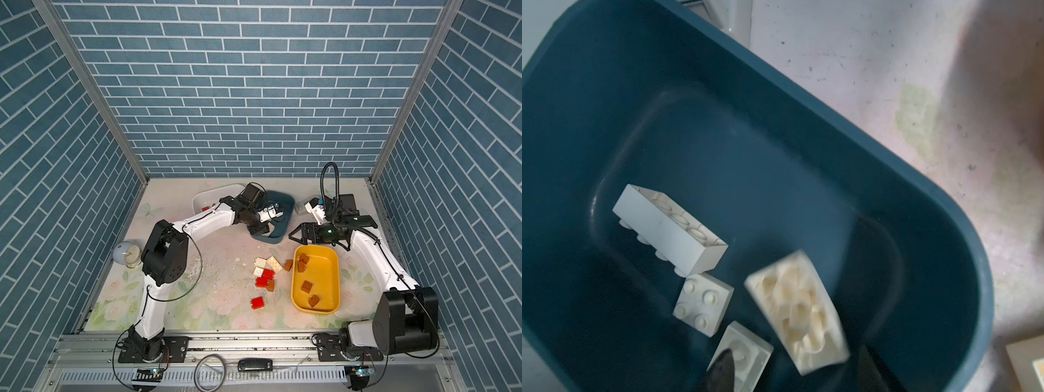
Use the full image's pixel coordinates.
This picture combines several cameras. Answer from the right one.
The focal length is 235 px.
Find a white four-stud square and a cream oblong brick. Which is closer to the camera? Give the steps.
White four-stud square: at (704, 308), depth ≈ 15.5 cm
Cream oblong brick: at (795, 313), depth ≈ 12.8 cm
Comparison: 12.8 < 15.5
Answer: cream oblong brick
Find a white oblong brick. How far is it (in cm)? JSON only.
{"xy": [669, 229], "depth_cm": 14.5}
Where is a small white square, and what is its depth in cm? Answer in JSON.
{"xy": [749, 351], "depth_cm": 14.3}
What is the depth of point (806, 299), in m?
0.127
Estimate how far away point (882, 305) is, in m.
0.148
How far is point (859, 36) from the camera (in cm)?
16.4
